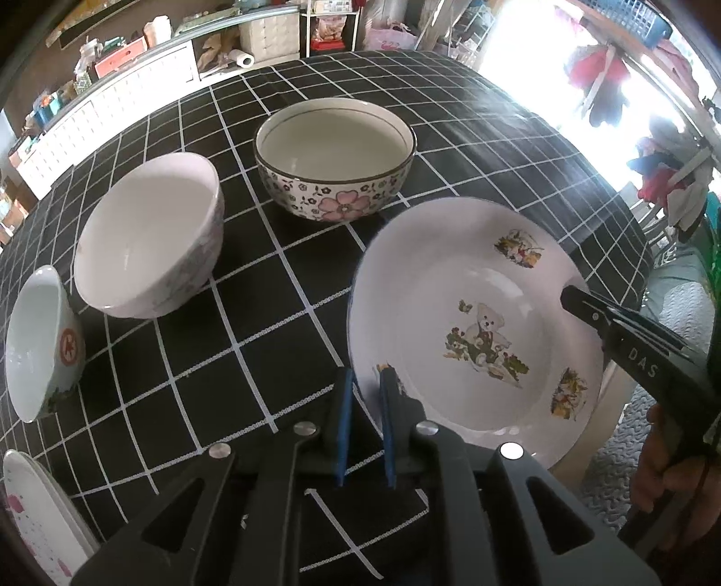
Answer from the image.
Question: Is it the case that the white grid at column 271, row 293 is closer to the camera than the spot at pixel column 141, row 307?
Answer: No

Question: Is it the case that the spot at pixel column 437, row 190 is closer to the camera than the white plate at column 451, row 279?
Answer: No

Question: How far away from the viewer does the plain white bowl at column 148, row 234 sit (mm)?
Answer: ~140 mm

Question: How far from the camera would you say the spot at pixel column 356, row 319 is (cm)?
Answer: ~12 cm

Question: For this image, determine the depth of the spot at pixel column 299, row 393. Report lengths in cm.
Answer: ~14 cm

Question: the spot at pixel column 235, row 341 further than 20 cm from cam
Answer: No

